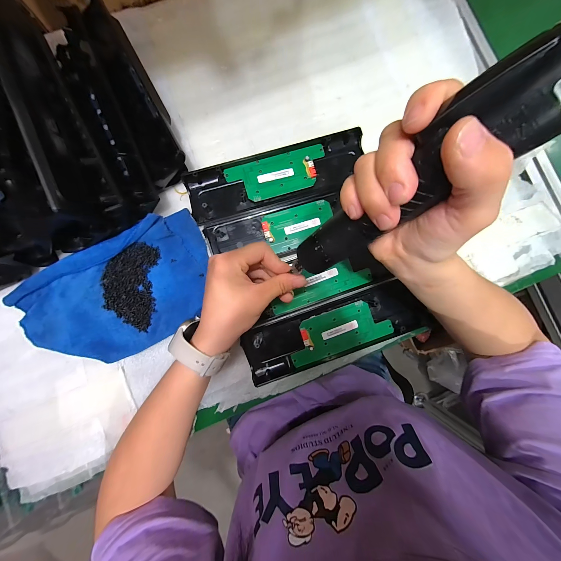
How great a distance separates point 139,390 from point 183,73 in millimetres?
441

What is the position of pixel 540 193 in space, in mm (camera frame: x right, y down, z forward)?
(371, -124, 340)

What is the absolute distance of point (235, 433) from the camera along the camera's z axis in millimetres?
459

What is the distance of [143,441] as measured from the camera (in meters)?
0.24

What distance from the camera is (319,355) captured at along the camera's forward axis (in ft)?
1.01

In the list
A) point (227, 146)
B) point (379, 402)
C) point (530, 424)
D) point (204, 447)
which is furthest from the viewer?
point (204, 447)

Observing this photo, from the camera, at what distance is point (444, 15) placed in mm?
349

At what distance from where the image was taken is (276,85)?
0.35 metres

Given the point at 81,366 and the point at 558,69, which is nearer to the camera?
the point at 558,69

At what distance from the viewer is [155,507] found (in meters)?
0.24

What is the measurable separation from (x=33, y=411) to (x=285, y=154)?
46.4cm

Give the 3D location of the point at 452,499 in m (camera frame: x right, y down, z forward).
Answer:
(0.131, 0.167, 0.182)

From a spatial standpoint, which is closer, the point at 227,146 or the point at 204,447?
the point at 227,146

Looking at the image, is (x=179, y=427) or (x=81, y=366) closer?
(x=179, y=427)

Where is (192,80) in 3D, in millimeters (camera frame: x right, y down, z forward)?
(-126, -286, 340)

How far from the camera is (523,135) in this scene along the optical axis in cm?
10.5

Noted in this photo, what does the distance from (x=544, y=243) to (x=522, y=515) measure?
0.34m

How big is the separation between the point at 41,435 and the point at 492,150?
1.642 ft

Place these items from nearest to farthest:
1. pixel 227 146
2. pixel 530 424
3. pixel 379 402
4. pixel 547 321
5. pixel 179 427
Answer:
1. pixel 530 424
2. pixel 179 427
3. pixel 379 402
4. pixel 227 146
5. pixel 547 321

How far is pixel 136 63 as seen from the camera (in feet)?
0.94

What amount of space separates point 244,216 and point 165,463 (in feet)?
0.99

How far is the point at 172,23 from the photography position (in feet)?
1.14

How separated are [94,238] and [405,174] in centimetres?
32.0
